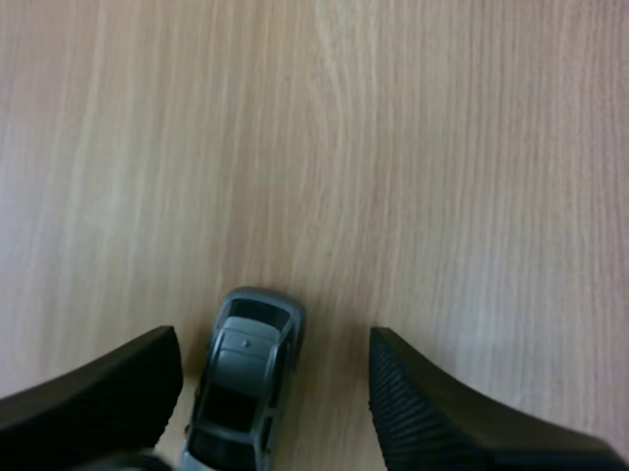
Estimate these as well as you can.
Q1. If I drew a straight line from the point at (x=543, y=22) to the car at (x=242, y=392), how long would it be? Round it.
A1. 15cm.

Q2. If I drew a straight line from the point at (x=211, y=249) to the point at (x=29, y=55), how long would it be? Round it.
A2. 9cm.

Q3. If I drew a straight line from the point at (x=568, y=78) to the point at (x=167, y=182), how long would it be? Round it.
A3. 14cm.

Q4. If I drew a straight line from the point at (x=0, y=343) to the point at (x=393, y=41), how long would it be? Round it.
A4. 17cm.

